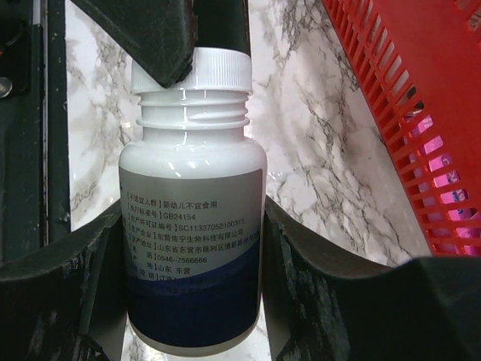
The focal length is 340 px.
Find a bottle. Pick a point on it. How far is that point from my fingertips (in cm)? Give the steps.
Where the fingertips would meet: pixel (196, 202), depth ≈ 14.9 cm
Bottle: pixel (192, 177), depth ≈ 9.2 cm
Ahead = object depth − fingertip depth = 9.2 − 14.9 = -5.7 cm
Right of the fingertips ≈ 0.1 cm
Down from the fingertips ≈ -1.4 cm
Distance = √(ahead² + right² + down²) = √((-5.7)² + 0.1² + (-1.4)²) = 5.9 cm
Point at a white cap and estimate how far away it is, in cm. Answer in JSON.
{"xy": [220, 70], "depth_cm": 9.3}
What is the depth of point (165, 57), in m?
0.09
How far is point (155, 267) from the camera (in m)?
0.10
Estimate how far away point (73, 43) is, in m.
0.45
